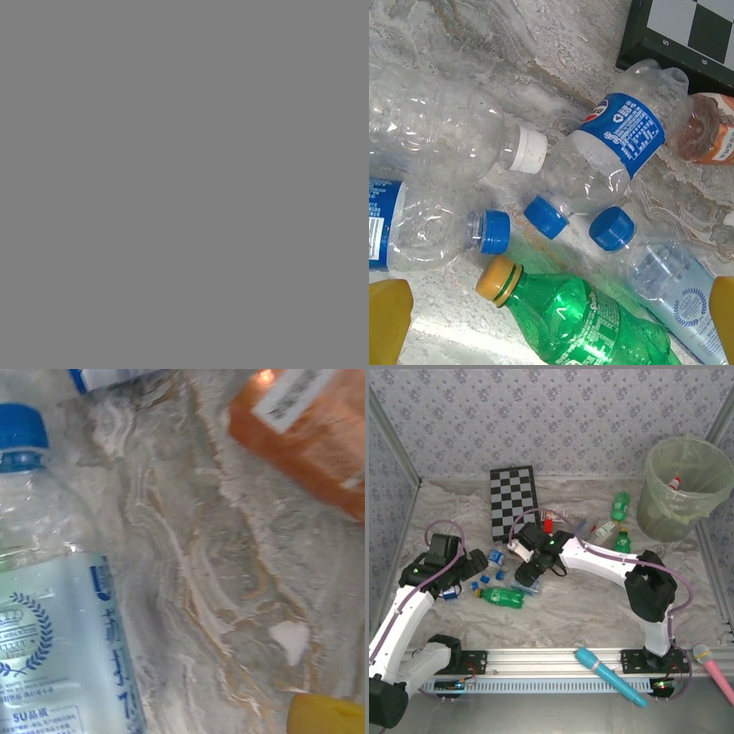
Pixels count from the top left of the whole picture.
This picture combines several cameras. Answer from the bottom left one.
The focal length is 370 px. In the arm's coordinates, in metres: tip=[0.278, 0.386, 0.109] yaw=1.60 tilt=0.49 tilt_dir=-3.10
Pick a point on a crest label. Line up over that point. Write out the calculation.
Crest label: at (42, 631)
Spot straight below the gripper: (137, 678)
Offset right in the image ≈ -0.031 m
Offset up in the image ≈ 0.019 m
Image right, in the arm's axes = (cos(yaw), sin(yaw)) = (cos(1.60), sin(1.60)) = (-0.029, 1.000)
Image up, in the arm's axes = (-sin(yaw), cos(yaw)) = (-1.000, -0.029)
Move = offset right * image right + offset up * image up = -0.031 * (-0.029, 1.000) + 0.019 * (-1.000, -0.029) = (-0.018, -0.032) m
Goal = tip + move = (0.278, 0.386) + (-0.018, -0.032) = (0.260, 0.354) m
Distance to move = sqrt((-0.018)^2 + (-0.032)^2) = 0.037 m
Lined up to begin with (within 0.02 m)? 0.037 >= 0.02, so no
